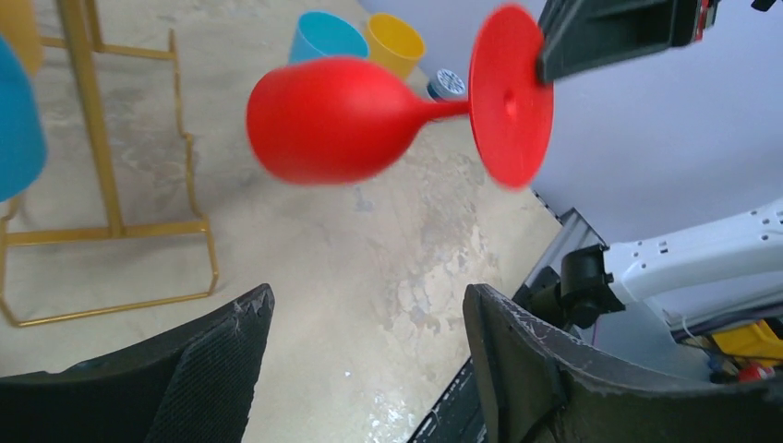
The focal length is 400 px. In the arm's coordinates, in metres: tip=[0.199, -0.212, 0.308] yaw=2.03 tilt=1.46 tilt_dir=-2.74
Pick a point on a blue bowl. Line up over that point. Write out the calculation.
Blue bowl: pixel (327, 37)
Going straight down, the gripper lands at: (242, 419)
Gap right in the image ≈ -0.013 m (measured in the arm's xy plane; from this camera angle, the point appears right of the landing spot)
Gap up in the image ≈ 0.393 m
Image right, in the arm's axes = (cos(yaw), sin(yaw)) = (cos(2.03), sin(2.03)) = (-0.443, 0.896)
Image up, in the arm's axes = (-sin(yaw), cos(yaw)) = (-0.896, -0.443)
Move = gap right · image right + gap up · image up = -0.013 · (-0.443, 0.896) + 0.393 · (-0.896, -0.443) = (-0.346, -0.186) m
Goal = tip + move = (0.199, -0.212) + (-0.346, -0.186) = (-0.147, -0.398) m
Distance to move = √((-0.346)² + (-0.186)²) = 0.393 m
Lined up before moving (within 0.02 m)? 0.393 ≥ 0.02, so no
